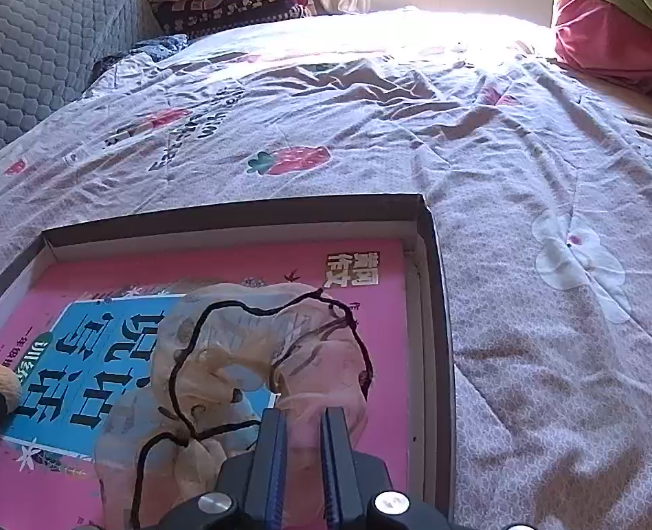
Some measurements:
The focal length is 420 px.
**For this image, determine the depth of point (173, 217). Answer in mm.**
280

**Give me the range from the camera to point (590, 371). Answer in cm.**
16.4

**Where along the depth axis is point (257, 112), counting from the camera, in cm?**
49.5

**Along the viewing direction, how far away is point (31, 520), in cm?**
12.8

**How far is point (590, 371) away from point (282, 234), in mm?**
196

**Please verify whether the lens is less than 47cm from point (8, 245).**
yes

